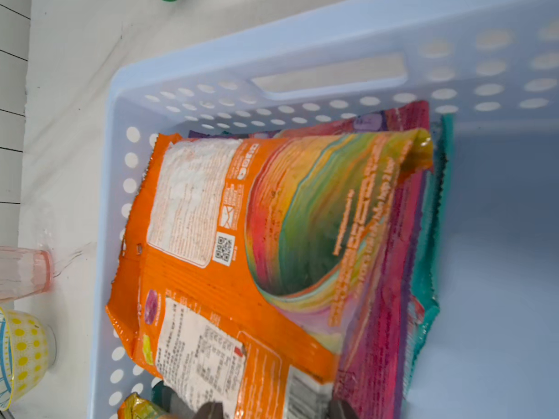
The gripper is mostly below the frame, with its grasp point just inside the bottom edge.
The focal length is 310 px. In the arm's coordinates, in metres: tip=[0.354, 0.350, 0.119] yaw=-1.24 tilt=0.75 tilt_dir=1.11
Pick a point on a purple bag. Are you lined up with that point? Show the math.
Purple bag: at (383, 301)
Where the gripper would land, going straight down: (288, 408)
Gap right in the picture ≈ 0.025 m
Gap up in the picture ≈ 0.032 m
Picture right, in the arm's axes = (cos(yaw), sin(yaw)) = (cos(-1.24), sin(-1.24)) = (0.325, -0.946)
Picture up, in the arm's axes = (-sin(yaw), cos(yaw)) = (0.946, 0.325)
Move = gap right * picture right + gap up * picture up = 0.025 * (0.325, -0.946) + 0.032 * (0.946, 0.325) = (0.038, -0.013) m
Goal = tip + move = (0.354, 0.350) + (0.038, -0.013) = (0.392, 0.337) m
Length of the move = sqrt(0.038^2 + (-0.013)^2) = 0.040 m
Lined up (within 0.02 m)? 0.040 >= 0.02, so no
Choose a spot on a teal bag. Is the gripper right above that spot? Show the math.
Teal bag: at (424, 274)
Where the gripper would land, going straight down: (288, 408)
Gap right in the picture ≈ 0.034 m
Gap up in the picture ≈ 0.039 m
Picture right, in the arm's axes = (cos(yaw), sin(yaw)) = (cos(-1.24), sin(-1.24)) = (0.325, -0.946)
Picture up, in the arm's axes = (-sin(yaw), cos(yaw)) = (0.946, 0.325)
Move = gap right * picture right + gap up * picture up = 0.034 * (0.325, -0.946) + 0.039 * (0.946, 0.325) = (0.048, -0.019) m
Goal = tip + move = (0.354, 0.350) + (0.048, -0.019) = (0.402, 0.331) m
Length of the move = sqrt(0.048^2 + (-0.019)^2) = 0.052 m
Lined up (within 0.02 m)? 0.052 >= 0.02, so no
